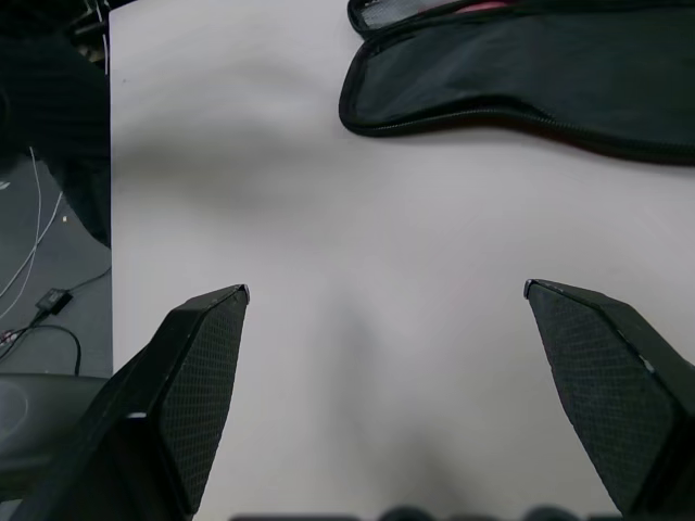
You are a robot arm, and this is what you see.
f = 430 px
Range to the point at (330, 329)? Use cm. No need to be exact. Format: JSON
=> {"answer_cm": 16}
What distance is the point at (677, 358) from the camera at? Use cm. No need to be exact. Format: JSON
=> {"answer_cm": 6}
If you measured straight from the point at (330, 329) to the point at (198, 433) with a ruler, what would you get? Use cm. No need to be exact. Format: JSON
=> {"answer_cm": 10}
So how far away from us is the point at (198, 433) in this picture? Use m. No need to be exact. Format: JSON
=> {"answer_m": 0.07}
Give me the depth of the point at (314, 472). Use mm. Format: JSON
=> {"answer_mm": 130}
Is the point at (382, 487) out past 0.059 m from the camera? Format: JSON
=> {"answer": true}
